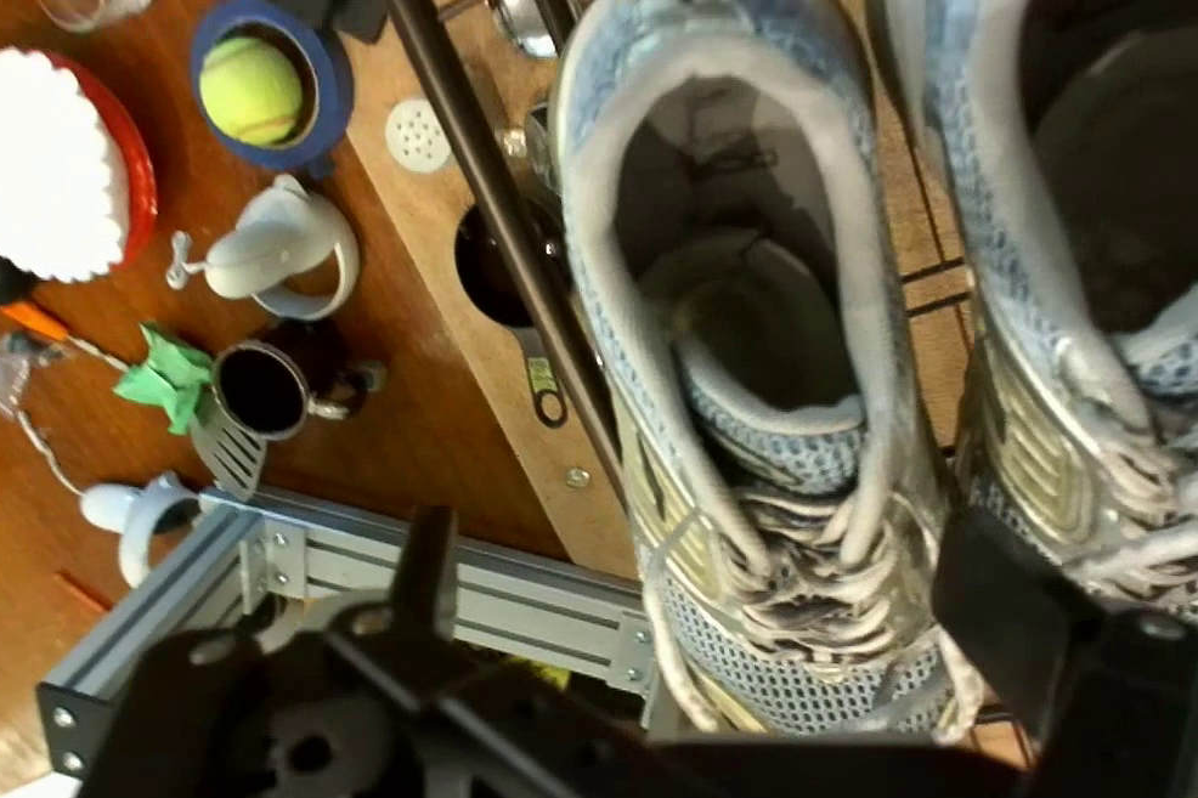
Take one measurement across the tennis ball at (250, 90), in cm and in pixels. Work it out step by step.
Physical span ≈ 6.3 cm
Opposite edges: (201, 74), (300, 107)
Span in the image = sqrt((300 - 201)^2 + (107 - 74)^2) = 104 px
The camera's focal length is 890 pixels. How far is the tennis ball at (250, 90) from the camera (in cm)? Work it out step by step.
Depth = focal length * physical span / span in the image = 890 * 6.3 / 104 = 53.9 cm
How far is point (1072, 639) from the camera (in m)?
0.12
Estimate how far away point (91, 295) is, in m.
0.72
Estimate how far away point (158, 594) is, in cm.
65.2
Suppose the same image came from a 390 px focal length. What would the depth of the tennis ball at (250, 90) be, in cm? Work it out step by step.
Depth = focal length * physical span / span in the image = 390 * 6.3 / 104 = 23.6 cm
